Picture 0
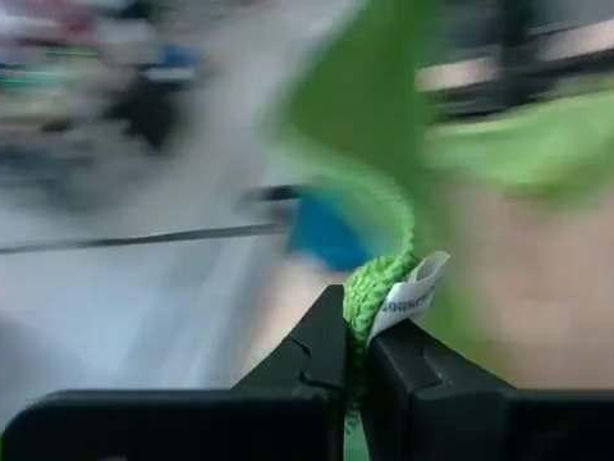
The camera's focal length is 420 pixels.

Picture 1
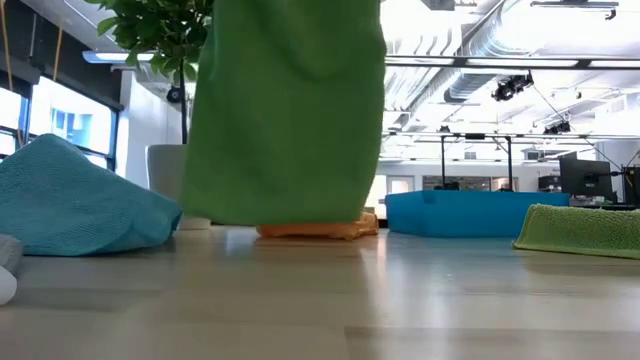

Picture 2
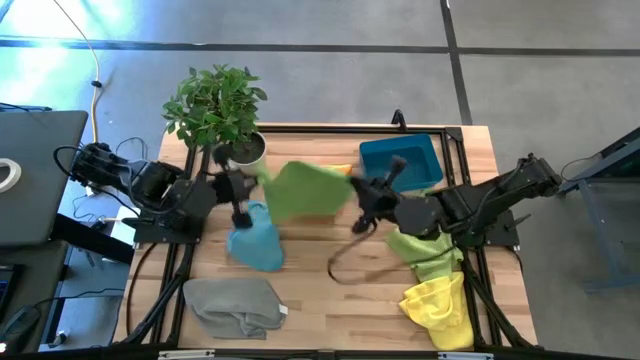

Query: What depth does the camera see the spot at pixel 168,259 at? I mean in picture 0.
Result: Approx. 8.3 feet.
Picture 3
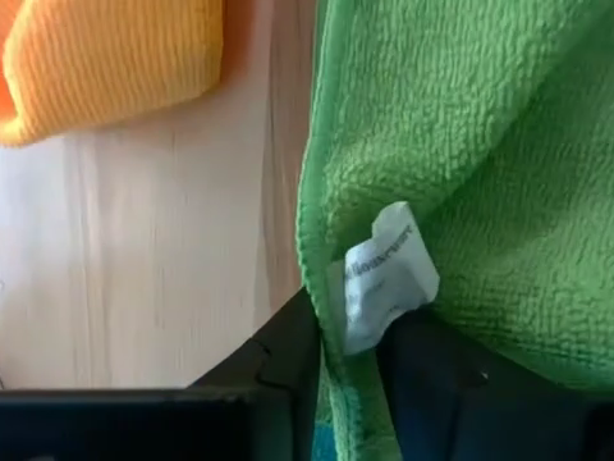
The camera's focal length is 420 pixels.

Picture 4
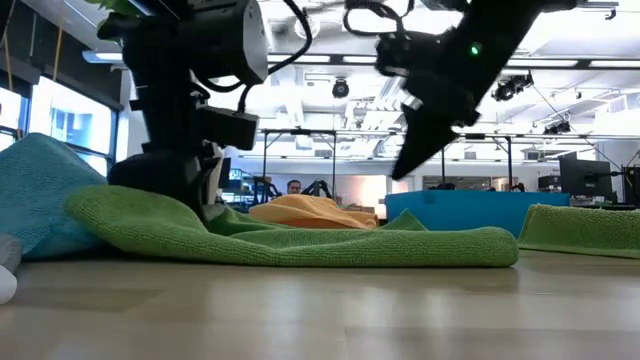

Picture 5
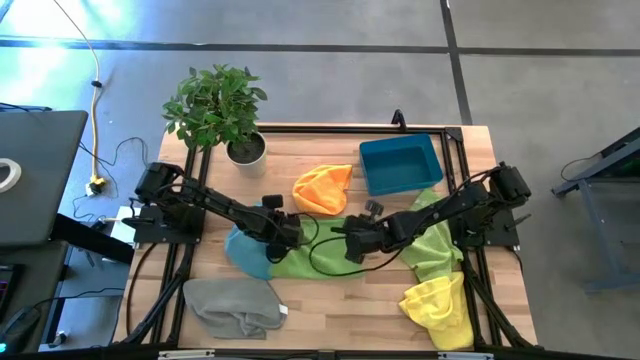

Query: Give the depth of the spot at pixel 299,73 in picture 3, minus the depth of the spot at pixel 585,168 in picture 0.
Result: -1.3 feet.
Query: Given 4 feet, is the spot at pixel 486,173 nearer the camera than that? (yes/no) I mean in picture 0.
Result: Yes.
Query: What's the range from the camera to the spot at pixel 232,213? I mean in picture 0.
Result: Approx. 8.3 feet.
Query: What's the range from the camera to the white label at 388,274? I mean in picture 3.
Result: Approx. 0.3 feet.
